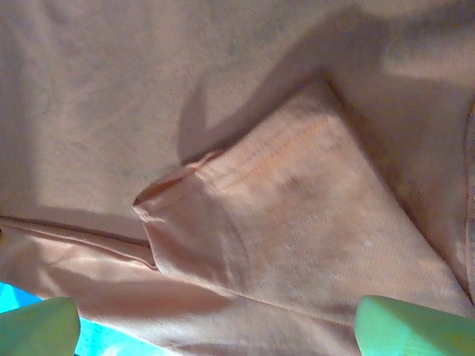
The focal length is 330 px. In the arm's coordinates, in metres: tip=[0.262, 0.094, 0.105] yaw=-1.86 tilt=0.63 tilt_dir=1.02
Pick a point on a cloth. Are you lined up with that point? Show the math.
Cloth: pixel (319, 204)
Spot straight below the gripper: (321, 213)
Gap right in the image ≈ 0.000 m
Gap up in the image ≈ 0.005 m
Image right, in the arm's axes = (cos(yaw), sin(yaw)) = (cos(-1.86), sin(-1.86)) = (-0.285, -0.958)
Image up, in the arm's axes = (-sin(yaw), cos(yaw)) = (0.958, -0.285)
Move = gap right × image right + gap up × image up = 0.000 × (-0.285, -0.958) + 0.005 × (0.958, -0.285) = (0.005, -0.001) m
Target = tip + move = (0.262, 0.094) + (0.005, -0.001) = (0.267, 0.093) m
Distance to move = √(0.005² + (-0.001)²) = 0.005 m
Lined up (within 0.02 m)? 0.005 < 0.02, so yes
